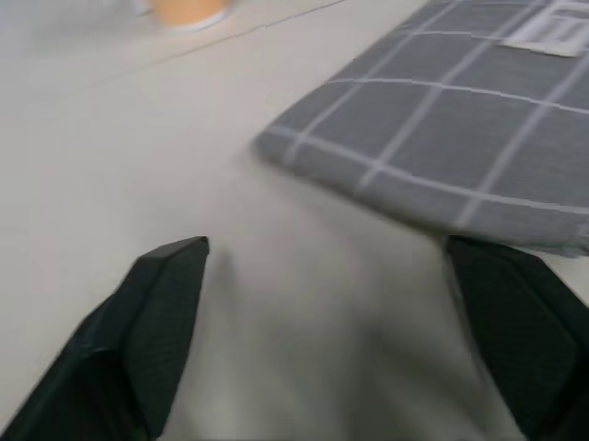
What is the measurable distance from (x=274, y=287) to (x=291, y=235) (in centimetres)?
1.8

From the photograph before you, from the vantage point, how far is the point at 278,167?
0.138m

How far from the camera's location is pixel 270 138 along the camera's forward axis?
14.6cm

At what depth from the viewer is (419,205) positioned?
0.107 meters

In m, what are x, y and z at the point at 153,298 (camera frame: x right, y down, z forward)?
(-0.026, 0.014, 0.067)

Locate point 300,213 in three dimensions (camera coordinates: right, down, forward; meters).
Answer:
(0.002, -0.003, 0.123)

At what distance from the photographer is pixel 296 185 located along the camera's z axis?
0.130m

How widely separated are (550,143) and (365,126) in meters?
0.058

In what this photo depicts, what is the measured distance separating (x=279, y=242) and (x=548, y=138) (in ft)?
0.292

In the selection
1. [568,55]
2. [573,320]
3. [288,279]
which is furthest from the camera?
[568,55]

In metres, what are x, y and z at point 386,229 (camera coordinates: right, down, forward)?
(0.028, 0.002, 0.111)

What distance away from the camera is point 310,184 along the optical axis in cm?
12.9

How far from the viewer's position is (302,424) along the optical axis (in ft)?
0.286

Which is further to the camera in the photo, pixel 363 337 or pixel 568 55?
pixel 568 55

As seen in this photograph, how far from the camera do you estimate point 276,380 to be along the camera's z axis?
94 millimetres

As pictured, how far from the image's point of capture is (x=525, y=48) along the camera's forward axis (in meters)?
0.150

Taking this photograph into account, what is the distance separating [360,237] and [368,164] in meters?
0.026

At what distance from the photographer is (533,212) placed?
3.67 inches

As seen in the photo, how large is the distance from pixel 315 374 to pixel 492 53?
14.7cm

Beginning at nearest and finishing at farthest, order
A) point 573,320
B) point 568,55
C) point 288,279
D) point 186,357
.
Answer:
1. point 573,320
2. point 186,357
3. point 288,279
4. point 568,55

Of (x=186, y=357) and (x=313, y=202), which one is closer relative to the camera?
(x=186, y=357)

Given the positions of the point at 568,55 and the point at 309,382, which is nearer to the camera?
the point at 309,382

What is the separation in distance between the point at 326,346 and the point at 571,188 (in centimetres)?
7.8
